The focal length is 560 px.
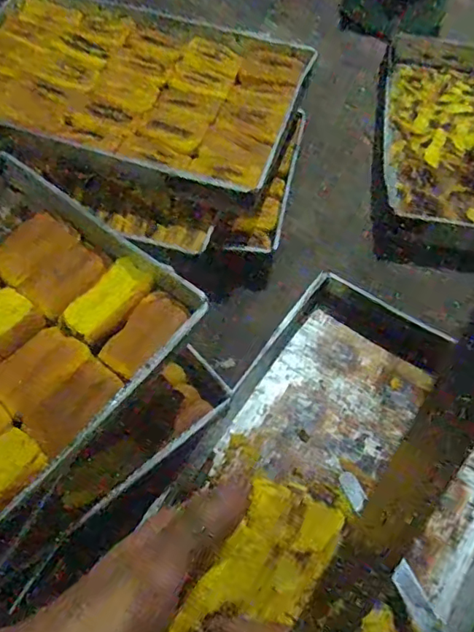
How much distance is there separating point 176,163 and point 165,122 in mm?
92

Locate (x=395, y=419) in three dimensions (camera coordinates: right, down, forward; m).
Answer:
(0.239, 0.157, 0.845)

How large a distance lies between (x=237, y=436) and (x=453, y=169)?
73.2cm

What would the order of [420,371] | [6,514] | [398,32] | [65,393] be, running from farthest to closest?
1. [398,32]
2. [420,371]
3. [65,393]
4. [6,514]

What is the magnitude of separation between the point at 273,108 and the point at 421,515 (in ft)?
2.303

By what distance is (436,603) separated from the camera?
0.692 m

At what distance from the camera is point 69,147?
92.9cm

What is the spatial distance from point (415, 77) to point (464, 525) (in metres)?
0.992

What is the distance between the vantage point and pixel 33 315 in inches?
25.83

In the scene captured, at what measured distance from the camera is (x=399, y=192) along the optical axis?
1081mm

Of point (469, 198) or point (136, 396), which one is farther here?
point (469, 198)

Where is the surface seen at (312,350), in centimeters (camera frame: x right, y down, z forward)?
(11.7, 5.5, 87.2)

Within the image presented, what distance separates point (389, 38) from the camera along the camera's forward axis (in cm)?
147.2

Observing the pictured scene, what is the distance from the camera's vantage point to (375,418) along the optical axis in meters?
0.839

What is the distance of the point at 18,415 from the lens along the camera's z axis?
59.1cm

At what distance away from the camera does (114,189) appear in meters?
0.920

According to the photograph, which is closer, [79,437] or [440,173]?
[79,437]

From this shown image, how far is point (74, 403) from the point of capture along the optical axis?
0.605 meters

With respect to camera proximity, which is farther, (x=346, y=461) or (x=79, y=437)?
(x=346, y=461)

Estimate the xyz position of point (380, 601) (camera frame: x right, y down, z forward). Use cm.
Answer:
(18.5, 36.8, 70.3)

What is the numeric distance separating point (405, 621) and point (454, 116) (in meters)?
1.006

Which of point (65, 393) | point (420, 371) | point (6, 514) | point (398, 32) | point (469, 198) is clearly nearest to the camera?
point (6, 514)

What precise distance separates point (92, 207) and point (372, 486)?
1.988 ft
